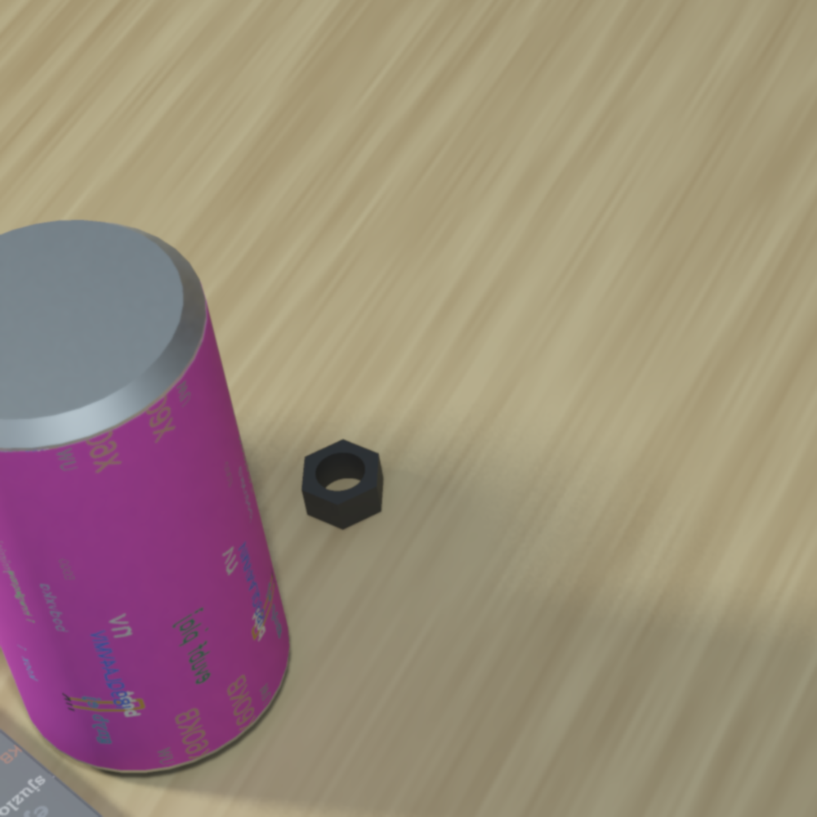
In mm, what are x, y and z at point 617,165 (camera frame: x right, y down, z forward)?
(60, -70, 684)

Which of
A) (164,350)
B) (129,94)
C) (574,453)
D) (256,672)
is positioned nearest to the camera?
(164,350)

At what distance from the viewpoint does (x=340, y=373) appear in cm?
64.0

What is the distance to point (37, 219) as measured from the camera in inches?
27.44

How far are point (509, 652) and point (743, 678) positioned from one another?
0.184 ft

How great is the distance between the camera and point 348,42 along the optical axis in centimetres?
73.6

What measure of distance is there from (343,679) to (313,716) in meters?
0.012

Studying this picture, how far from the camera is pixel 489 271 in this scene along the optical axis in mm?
660

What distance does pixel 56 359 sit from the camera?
1.578ft

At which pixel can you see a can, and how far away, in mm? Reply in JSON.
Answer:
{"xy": [126, 506], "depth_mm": 489}

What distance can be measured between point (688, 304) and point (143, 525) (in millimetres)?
204

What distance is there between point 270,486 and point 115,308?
0.442 feet

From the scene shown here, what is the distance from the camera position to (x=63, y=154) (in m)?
0.716

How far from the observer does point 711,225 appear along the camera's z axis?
2.173 feet

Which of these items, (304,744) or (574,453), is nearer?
(304,744)

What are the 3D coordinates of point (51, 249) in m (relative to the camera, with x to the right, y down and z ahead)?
(-0.076, -0.034, 0.504)

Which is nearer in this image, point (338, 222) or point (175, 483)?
point (175, 483)

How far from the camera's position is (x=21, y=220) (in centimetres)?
69.7
